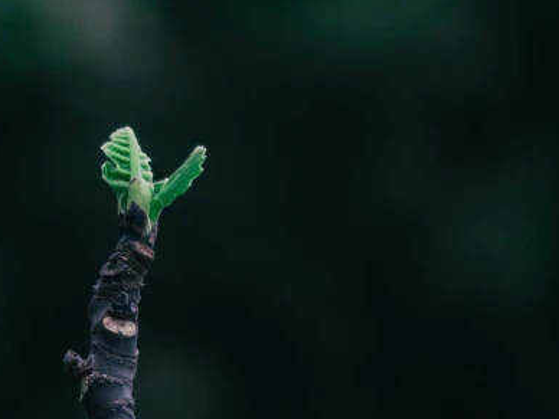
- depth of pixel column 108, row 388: 45.8 cm
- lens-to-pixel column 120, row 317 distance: 46.3 cm
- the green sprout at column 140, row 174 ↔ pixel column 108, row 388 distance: 5.5 cm
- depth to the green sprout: 46.9 cm
